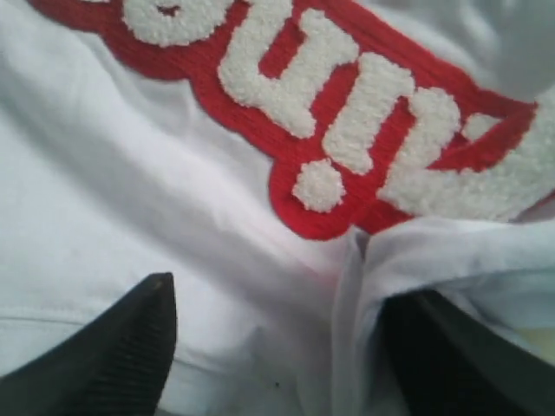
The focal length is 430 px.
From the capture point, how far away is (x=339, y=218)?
160mm

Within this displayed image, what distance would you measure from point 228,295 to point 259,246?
0.071 ft

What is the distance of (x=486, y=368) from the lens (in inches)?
2.77

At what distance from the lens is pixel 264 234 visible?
0.510 ft

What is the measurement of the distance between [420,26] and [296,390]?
141mm

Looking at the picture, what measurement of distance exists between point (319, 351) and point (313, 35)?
0.116 meters

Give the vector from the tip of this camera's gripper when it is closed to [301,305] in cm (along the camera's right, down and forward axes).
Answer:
(0.7, 1.0, 3.3)

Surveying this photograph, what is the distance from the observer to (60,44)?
15.6 centimetres

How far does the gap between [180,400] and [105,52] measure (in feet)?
0.413

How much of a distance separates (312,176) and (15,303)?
0.114m

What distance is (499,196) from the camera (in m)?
0.140

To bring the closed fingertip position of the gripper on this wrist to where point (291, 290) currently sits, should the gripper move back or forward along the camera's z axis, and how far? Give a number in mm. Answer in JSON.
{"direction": "forward", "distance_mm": 33}

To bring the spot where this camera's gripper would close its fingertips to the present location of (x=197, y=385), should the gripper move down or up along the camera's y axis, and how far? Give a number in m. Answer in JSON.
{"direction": "down", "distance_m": 0.036}

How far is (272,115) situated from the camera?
16.2 cm

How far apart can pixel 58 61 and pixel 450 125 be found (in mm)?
146

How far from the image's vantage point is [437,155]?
16.0 cm

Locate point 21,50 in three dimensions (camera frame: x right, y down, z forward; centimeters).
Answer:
(-9.1, -5.0, 15.5)

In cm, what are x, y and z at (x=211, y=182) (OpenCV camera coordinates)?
(-2.4, -0.2, 15.9)

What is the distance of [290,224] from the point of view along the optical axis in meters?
0.159

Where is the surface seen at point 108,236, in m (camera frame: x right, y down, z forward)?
(-0.060, 0.017, 0.155)

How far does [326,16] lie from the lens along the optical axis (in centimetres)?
16.2

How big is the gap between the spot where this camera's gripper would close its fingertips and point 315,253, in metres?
0.041
